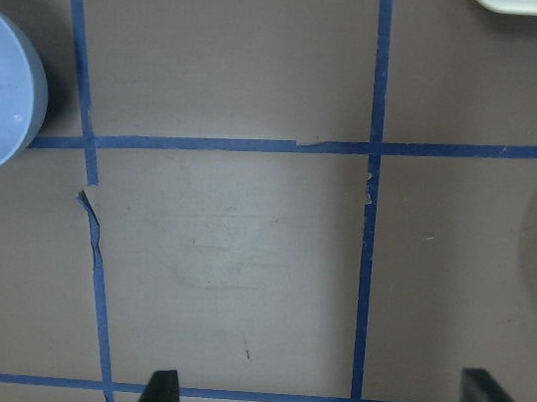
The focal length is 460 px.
How far should the end effector advance along its axis to be level with the blue bowl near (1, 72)? -> Roughly 23.1 cm
Is the blue bowl further left than the gripper is? -> Yes
